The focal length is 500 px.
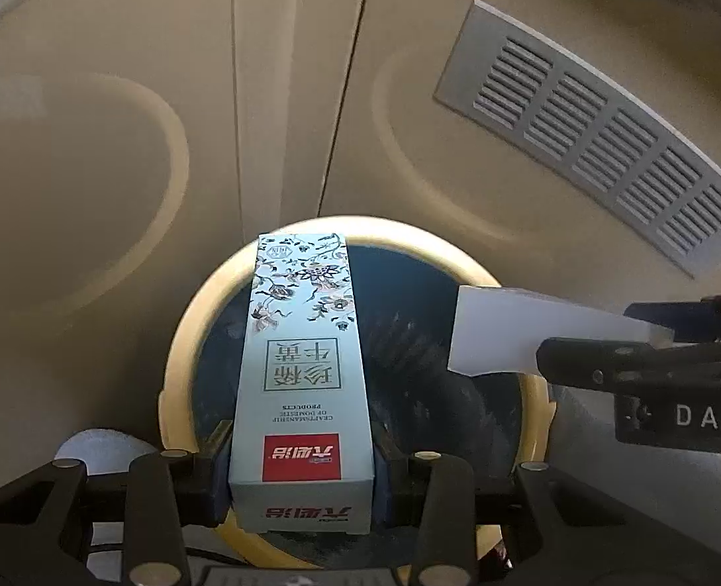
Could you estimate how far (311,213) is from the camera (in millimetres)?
501

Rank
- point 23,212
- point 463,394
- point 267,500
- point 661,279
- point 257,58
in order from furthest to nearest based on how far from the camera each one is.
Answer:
point 463,394
point 661,279
point 257,58
point 23,212
point 267,500

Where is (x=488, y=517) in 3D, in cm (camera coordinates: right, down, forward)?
(2.7, 4.5, 9.1)

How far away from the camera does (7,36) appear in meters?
0.111

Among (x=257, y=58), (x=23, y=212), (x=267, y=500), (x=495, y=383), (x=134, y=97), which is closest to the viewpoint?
(x=267, y=500)

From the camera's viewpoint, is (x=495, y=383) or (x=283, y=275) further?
(x=495, y=383)

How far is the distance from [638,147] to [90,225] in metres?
0.311

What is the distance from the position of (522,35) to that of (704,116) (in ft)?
0.373

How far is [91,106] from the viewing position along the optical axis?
17.2 cm

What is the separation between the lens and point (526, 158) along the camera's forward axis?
31.5 cm

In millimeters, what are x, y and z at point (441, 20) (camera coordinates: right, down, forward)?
(52, -161, 259)

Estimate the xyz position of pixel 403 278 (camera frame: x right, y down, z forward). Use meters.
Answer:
(0.038, -0.013, 0.435)

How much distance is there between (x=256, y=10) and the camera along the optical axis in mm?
253

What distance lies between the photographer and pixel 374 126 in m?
0.363

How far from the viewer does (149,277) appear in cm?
31.1

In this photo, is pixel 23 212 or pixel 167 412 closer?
pixel 23 212

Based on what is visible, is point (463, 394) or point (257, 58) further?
point (463, 394)

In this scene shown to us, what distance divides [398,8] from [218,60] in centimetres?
11.3

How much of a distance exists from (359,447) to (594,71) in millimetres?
239

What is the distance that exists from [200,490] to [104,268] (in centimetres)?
19.8

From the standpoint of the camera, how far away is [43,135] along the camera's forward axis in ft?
0.503

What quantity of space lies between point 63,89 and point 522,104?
9.88 inches

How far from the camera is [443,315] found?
17.52 inches
